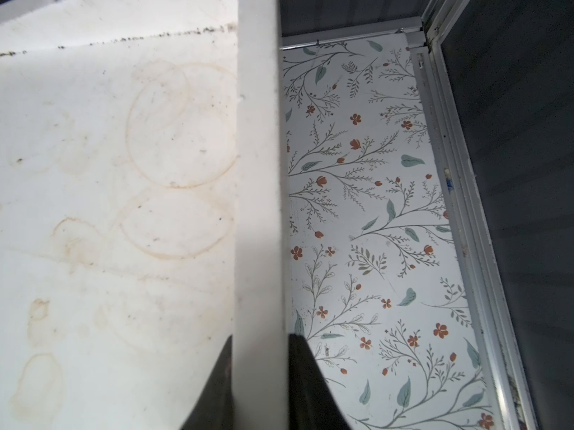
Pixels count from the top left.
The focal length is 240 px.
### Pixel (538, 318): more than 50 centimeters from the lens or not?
No.

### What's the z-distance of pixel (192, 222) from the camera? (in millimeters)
Close to 106 millimeters.

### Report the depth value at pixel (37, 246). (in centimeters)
Maybe 10.9 centimeters.

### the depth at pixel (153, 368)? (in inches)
3.8 inches from the camera.

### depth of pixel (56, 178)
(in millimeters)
I'd say 115 millimeters.

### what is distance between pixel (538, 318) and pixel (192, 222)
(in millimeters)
That's roughly 438 millimeters.

